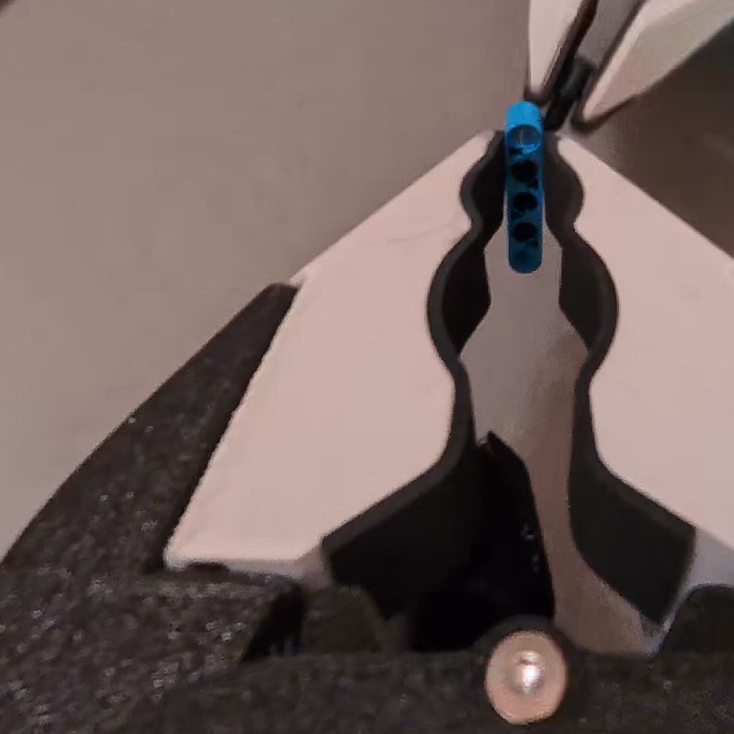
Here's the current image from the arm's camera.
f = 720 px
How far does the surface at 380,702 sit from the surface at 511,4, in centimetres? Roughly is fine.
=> Approximately 29 centimetres.
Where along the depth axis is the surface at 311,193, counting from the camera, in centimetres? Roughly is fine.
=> Looks like 22 centimetres.
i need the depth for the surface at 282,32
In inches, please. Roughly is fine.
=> It's 10 inches away.
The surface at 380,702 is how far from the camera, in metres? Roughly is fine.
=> Roughly 0.06 metres.
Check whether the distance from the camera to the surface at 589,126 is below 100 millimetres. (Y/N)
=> N.
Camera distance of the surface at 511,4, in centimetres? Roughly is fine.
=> Around 28 centimetres.
